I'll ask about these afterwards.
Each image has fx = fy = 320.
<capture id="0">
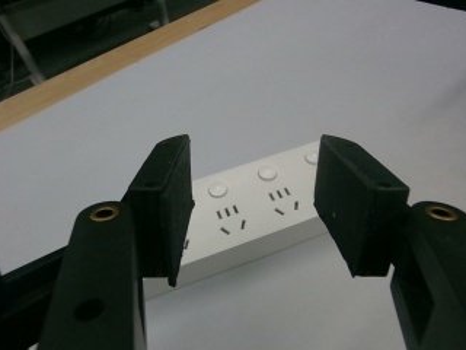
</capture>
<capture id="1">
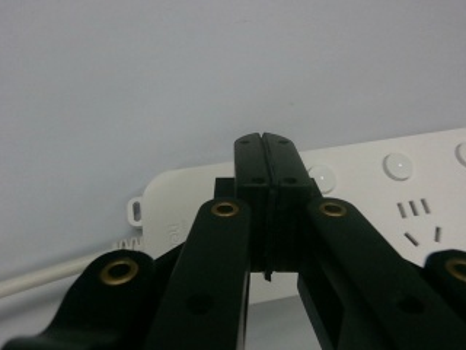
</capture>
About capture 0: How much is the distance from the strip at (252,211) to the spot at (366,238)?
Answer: Just about 0.156 meters.
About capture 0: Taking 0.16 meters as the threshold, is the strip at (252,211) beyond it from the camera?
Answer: yes
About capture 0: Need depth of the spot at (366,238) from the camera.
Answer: Somewhere near 0.081 meters.
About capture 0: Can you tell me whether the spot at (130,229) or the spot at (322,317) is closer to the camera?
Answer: Going with the spot at (130,229).
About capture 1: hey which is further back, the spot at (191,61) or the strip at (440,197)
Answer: The spot at (191,61).
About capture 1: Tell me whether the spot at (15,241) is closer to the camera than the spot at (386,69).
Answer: yes
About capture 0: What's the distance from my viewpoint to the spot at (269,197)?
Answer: About 0.242 meters from the camera.
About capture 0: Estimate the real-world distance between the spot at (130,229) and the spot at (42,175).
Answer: About 0.299 meters.
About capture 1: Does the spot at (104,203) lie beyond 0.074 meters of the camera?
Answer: yes
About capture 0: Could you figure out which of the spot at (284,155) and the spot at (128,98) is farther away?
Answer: The spot at (128,98).
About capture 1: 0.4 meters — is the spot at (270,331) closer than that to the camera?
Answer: yes
